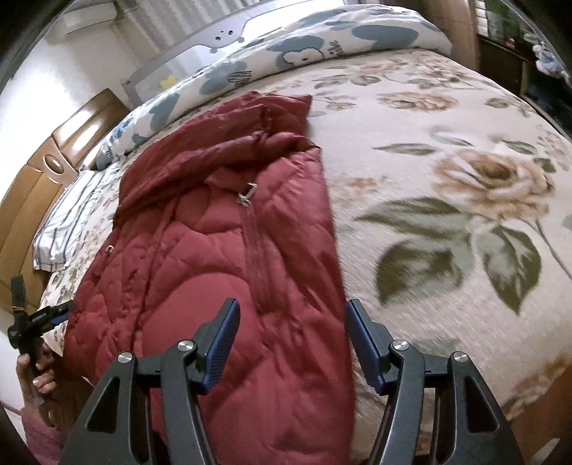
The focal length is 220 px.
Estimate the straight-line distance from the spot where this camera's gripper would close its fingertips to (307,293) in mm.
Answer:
17

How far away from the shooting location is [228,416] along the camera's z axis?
109 mm

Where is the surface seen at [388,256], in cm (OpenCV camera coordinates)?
(8.1, 0.9, 16.8)

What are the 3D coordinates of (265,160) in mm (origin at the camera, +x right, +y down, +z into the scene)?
(-32, -110, 271)

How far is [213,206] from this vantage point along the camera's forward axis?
0.243 meters

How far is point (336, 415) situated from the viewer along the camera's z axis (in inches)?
3.82

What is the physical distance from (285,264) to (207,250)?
0.281 ft

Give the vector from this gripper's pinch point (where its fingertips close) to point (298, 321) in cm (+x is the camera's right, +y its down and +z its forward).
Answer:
(0.4, 1.2, 0.5)

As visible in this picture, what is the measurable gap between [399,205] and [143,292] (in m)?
0.285

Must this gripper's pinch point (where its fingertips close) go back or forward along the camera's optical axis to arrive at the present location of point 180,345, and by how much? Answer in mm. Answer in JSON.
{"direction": "back", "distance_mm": 55}

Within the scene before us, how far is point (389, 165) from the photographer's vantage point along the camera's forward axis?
8.86 inches

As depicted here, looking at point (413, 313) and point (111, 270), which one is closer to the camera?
point (413, 313)

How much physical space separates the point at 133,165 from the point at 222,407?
17.89 inches

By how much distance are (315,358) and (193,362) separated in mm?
73

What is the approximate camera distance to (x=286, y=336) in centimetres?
13.5

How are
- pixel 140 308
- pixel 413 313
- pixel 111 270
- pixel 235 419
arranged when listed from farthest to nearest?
pixel 111 270 → pixel 140 308 → pixel 413 313 → pixel 235 419

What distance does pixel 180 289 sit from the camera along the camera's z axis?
0.182 metres

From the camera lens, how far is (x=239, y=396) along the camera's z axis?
0.385 ft

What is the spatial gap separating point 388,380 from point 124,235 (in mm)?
404

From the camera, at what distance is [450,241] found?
0.494 feet

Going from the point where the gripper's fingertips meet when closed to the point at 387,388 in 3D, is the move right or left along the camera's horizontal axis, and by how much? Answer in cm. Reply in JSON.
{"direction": "right", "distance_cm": 3.4}

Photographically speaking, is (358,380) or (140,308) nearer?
(358,380)

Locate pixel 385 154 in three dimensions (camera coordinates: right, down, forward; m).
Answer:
(0.118, -0.113, 0.239)

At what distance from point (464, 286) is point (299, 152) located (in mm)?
225

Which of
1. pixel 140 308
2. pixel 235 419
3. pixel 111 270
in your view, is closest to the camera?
pixel 235 419

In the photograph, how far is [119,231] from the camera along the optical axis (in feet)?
1.107

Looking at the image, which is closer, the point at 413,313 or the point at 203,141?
the point at 413,313
